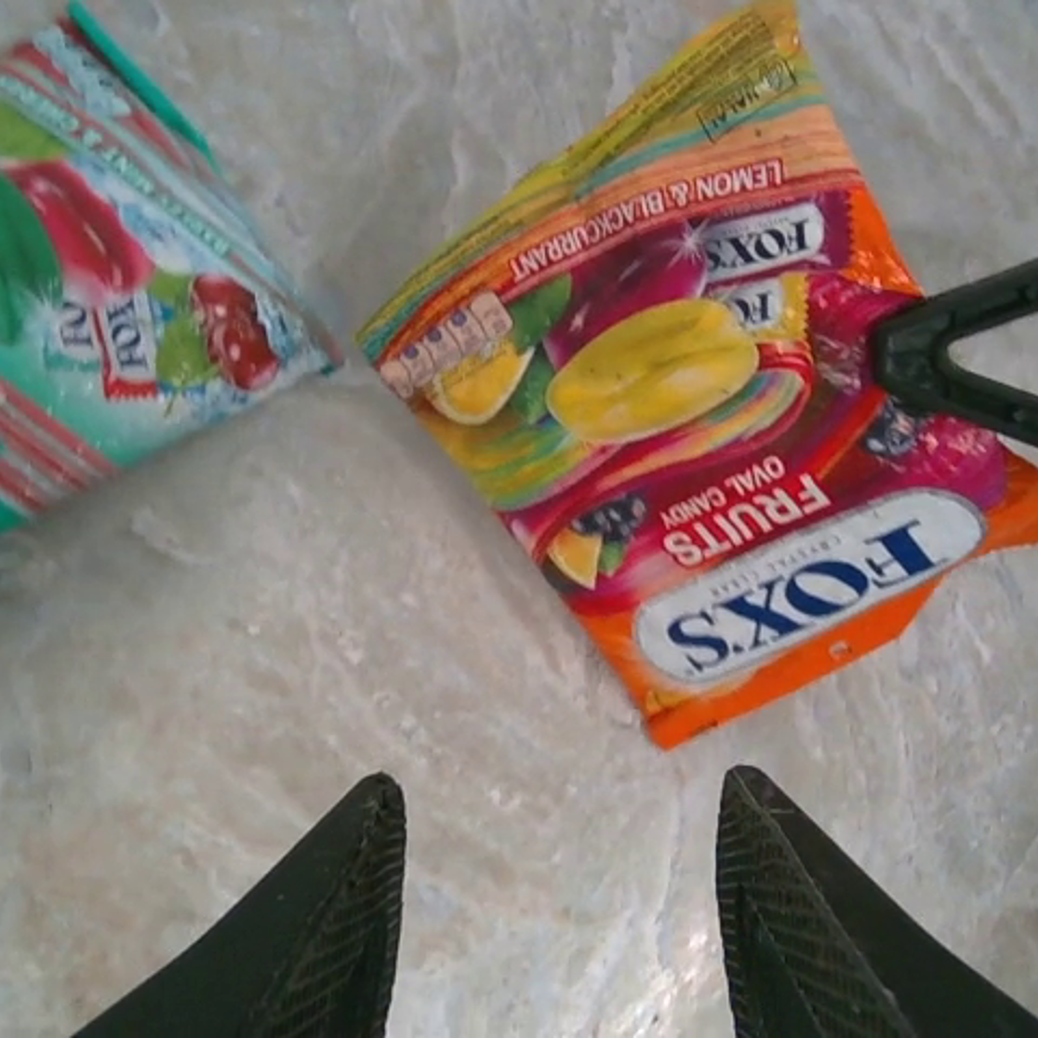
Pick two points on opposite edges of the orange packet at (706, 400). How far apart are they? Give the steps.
Real size ≈ 15.3 cm
Endpoints: (565, 153), (854, 657)
Size in pixels = √((854 - 565)² + (657 - 153)²) = 581 px
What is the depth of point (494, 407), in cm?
22.2
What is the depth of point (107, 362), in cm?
22.7
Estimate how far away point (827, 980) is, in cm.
6.0
